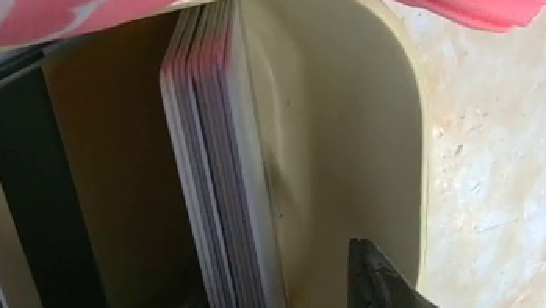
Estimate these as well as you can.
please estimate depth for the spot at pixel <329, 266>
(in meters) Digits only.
0.159

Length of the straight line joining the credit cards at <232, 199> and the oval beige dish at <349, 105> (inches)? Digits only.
1.9

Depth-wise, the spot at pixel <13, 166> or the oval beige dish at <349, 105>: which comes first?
spot at pixel <13, 166>

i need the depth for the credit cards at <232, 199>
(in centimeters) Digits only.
10.2

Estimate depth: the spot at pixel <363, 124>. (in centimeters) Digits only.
14.0

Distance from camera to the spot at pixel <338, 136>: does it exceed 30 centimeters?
no

